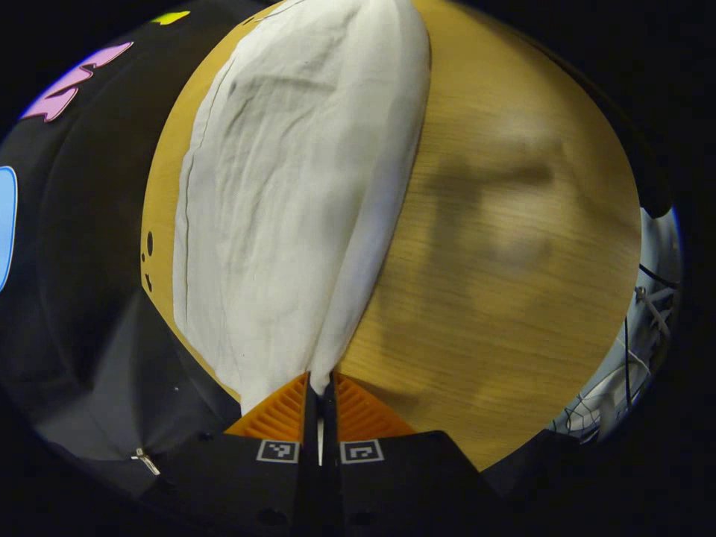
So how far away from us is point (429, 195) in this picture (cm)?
10.6 cm.
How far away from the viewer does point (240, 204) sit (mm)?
164 mm.
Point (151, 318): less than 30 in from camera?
Yes.
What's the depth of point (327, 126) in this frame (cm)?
12.4 cm.
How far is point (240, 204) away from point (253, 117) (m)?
0.093 m.
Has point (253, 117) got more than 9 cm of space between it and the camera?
Yes.
